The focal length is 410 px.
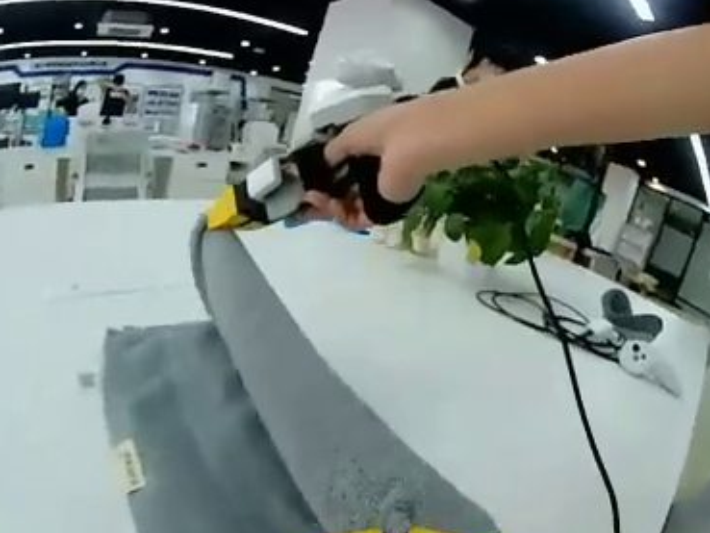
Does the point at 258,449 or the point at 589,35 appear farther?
the point at 589,35

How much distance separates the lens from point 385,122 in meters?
0.27

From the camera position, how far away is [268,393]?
8.33 inches

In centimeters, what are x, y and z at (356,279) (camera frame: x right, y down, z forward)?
(0.3, 2.3, 68.8)

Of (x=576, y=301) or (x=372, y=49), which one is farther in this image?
(x=372, y=49)

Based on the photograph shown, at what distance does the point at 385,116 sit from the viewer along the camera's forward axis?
0.27 metres

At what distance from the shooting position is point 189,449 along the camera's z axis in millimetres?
247

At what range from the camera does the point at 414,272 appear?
818 millimetres

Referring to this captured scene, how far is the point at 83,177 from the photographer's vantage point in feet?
7.04

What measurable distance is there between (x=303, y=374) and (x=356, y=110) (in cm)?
19.7

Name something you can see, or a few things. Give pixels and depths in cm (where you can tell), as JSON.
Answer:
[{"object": "black cable", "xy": [578, 395]}, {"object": "potted plant", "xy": [499, 208], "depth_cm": 75.9}, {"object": "small tag", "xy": [124, 464], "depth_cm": 21.6}, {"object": "grey towel", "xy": [224, 435], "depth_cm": 27.0}]

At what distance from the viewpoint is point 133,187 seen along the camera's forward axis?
2.38 meters

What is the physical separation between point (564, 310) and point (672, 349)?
350 millimetres

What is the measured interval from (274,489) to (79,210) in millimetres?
869

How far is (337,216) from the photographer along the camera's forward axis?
1.039 ft

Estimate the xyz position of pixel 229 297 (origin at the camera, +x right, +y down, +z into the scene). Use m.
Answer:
(-0.091, 0.020, 0.286)

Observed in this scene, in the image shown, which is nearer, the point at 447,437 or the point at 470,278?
the point at 447,437

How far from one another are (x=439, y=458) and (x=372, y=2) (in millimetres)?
4041
